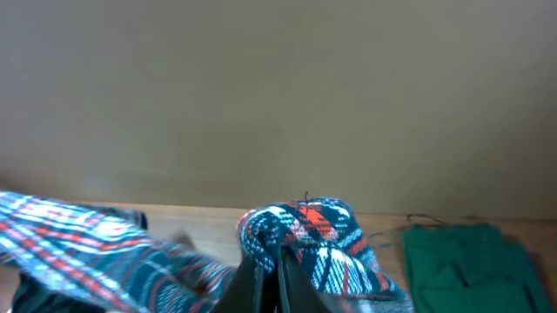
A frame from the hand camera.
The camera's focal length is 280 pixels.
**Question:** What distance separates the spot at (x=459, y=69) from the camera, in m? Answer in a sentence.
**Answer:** That's 0.333 m.

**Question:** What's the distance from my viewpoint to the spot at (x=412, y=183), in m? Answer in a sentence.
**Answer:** That's 0.515 m.

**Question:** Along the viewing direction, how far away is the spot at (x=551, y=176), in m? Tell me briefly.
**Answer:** 0.435 m, roughly.

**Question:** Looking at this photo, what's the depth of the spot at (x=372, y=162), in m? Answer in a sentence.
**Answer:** It's 0.490 m away.

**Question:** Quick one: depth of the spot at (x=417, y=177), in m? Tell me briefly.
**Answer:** Around 0.498 m.

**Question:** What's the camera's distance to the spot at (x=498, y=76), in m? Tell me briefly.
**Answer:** Looks like 0.331 m.

